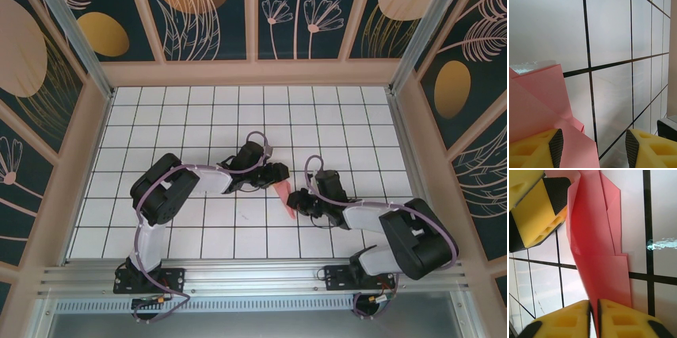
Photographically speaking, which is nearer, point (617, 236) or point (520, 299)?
point (617, 236)

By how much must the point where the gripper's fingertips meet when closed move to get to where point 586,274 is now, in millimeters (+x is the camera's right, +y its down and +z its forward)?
(-6, -20, 11)

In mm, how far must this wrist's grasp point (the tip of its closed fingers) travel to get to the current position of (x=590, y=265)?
29

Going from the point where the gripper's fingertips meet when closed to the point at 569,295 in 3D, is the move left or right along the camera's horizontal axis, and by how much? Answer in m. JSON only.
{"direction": "left", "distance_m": 0.025}

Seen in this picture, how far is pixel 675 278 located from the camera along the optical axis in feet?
0.219

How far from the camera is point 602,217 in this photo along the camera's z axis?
0.094 m

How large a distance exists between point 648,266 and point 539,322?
2.45 inches

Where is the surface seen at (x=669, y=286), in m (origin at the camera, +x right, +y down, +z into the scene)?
(0.039, 0.016, 0.069)

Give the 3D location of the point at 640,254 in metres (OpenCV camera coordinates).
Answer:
(0.027, 0.001, 0.079)

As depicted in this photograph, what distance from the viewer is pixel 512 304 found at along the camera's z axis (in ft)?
1.186

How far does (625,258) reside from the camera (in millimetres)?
85

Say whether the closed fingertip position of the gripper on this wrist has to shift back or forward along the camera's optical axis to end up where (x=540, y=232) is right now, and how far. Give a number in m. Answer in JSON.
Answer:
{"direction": "forward", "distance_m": 0.019}

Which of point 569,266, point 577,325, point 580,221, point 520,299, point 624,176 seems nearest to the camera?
point 577,325

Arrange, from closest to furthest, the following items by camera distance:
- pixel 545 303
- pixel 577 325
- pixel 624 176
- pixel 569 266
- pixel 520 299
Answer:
1. pixel 577 325
2. pixel 624 176
3. pixel 569 266
4. pixel 545 303
5. pixel 520 299

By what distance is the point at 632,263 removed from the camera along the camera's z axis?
8.3 cm

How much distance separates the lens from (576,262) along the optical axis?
109 mm

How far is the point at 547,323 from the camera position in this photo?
0.201 ft

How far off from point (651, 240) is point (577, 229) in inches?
2.16

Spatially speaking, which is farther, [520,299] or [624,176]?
[520,299]

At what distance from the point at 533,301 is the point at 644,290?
0.204 m

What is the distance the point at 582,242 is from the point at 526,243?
0.162 feet

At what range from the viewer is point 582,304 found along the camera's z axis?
0.080 meters

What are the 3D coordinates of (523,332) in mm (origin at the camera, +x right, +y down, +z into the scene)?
(-29, 32, 56)

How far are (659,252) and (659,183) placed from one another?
0.111ft

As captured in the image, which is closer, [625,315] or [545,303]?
[625,315]

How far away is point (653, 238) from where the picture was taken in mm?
73
